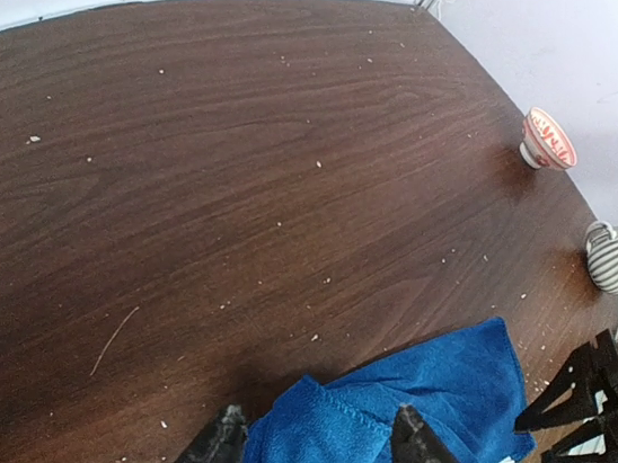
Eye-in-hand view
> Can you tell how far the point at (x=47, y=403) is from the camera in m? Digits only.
0.18
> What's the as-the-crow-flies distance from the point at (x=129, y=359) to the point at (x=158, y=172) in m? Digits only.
0.14
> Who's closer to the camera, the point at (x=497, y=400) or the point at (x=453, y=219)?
point at (x=497, y=400)
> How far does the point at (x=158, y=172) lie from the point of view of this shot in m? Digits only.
0.28
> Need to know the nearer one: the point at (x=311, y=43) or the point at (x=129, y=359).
point at (x=129, y=359)
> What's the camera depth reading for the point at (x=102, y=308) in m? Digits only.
0.22
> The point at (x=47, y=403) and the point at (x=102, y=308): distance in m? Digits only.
0.07
